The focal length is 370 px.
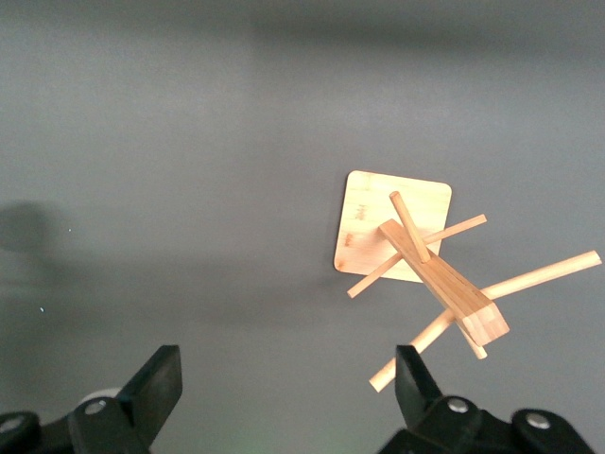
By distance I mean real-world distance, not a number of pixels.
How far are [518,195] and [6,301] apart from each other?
85.7cm

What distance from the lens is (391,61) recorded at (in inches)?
20.90

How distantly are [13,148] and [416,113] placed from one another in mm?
623

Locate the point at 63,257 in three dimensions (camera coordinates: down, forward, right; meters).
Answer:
(0.048, 0.597, -0.398)

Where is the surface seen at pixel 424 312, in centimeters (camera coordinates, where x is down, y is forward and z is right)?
(14.0, 60.5, 19.8)

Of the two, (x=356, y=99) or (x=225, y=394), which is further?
(x=225, y=394)

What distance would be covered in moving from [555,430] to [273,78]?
0.534 m

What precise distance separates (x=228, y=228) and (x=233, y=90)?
21.0 cm

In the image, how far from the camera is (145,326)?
61.8cm

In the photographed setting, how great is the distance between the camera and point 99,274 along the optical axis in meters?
0.602

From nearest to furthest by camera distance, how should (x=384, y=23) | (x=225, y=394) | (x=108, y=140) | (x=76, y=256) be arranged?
1. (x=384, y=23)
2. (x=108, y=140)
3. (x=76, y=256)
4. (x=225, y=394)

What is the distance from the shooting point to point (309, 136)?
0.553 meters

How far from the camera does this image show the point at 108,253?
1.951ft

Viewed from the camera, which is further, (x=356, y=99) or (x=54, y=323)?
(x=54, y=323)

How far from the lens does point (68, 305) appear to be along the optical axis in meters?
0.613

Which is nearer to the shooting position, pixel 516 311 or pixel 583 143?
pixel 583 143

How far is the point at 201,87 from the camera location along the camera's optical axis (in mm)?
542

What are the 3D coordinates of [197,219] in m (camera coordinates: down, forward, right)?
(-0.013, 0.581, -0.172)

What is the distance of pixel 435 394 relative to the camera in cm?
11.4

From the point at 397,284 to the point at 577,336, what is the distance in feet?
1.046

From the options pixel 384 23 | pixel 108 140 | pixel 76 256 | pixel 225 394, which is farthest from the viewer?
pixel 225 394

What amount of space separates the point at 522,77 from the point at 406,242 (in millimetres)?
325

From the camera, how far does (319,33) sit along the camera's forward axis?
525mm
